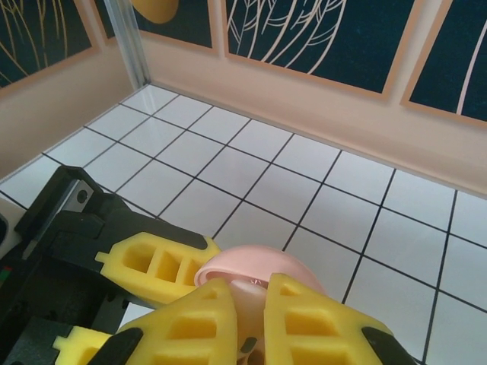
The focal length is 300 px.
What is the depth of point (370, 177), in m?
0.524
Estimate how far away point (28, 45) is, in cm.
56.1
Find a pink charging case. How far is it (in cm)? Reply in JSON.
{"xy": [253, 262], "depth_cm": 10.0}
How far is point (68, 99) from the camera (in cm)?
65.9
